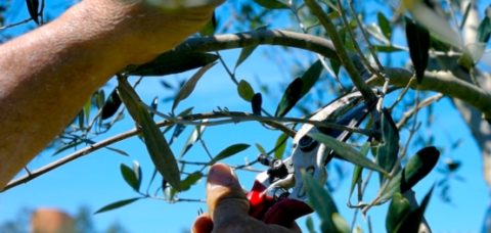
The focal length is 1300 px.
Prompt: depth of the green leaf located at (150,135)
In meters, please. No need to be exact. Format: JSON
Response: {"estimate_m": 0.76}

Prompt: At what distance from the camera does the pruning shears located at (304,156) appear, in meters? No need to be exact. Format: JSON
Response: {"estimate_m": 0.74}

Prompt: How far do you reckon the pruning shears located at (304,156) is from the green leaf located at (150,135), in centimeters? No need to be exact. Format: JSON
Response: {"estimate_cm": 9}

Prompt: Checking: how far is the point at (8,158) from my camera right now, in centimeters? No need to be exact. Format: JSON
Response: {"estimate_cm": 65}

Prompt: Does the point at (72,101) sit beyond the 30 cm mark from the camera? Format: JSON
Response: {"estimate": true}

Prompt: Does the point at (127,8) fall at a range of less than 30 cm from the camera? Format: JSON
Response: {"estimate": false}

